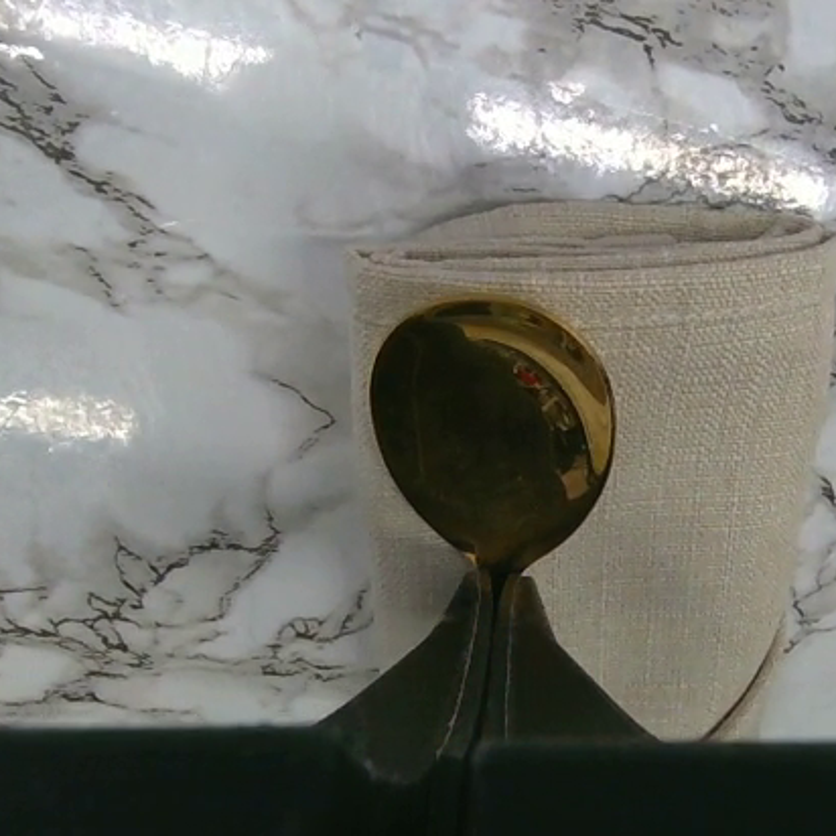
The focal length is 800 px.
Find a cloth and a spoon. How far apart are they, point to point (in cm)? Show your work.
Cloth: at (703, 305), depth ≈ 14.4 cm
Spoon: at (492, 396), depth ≈ 13.0 cm
Gap in the image plane ≈ 4.2 cm
Depth gap = 14.4 - 13.0 = 1.4 cm
Total distance = √(gap in the image plane² + depth gap²) = √(4.2² + 1.4²) = 4.4 cm
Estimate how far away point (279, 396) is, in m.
0.150
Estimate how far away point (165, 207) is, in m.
0.133
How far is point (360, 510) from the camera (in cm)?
16.4
